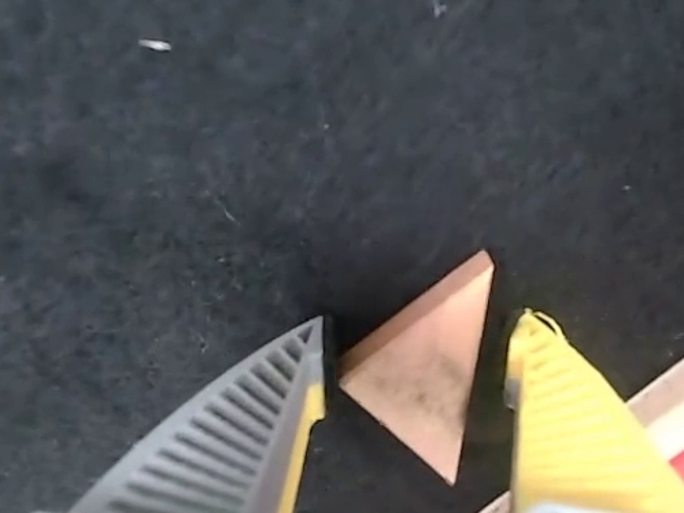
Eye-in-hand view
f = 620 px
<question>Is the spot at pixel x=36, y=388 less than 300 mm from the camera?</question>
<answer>Yes.</answer>
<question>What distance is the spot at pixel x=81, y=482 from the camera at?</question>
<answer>130 mm.</answer>
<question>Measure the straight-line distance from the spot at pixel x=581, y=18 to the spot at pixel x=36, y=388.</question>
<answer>114 mm.</answer>
